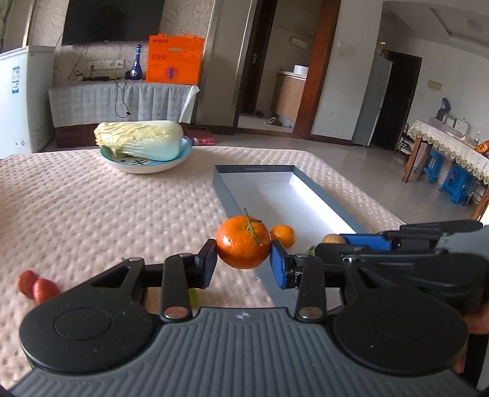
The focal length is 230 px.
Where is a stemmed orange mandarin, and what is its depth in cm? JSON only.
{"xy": [244, 241], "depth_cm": 13.8}
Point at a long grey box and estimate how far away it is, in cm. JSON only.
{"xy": [324, 195], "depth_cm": 38.5}
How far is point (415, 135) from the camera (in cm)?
202.5
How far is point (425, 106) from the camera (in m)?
2.959
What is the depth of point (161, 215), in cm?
31.9
